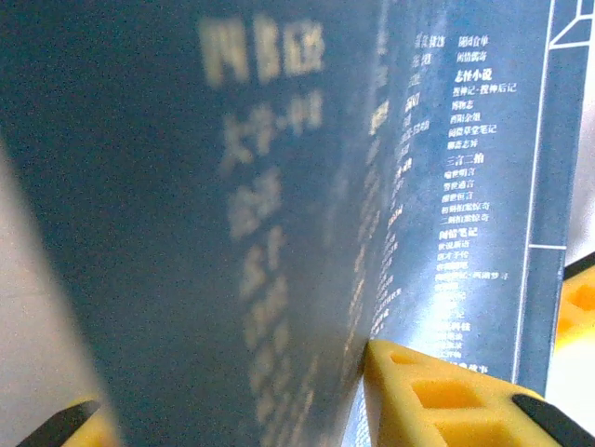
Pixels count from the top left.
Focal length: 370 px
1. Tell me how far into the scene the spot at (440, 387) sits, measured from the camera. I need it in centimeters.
around 7.1 centimeters
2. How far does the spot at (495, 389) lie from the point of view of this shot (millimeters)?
around 65 millimeters
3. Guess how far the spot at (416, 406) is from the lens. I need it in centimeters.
around 6.1 centimeters
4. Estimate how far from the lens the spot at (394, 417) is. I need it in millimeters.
around 63 millimeters
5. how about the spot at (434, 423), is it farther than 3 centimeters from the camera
yes
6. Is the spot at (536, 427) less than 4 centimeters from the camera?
no
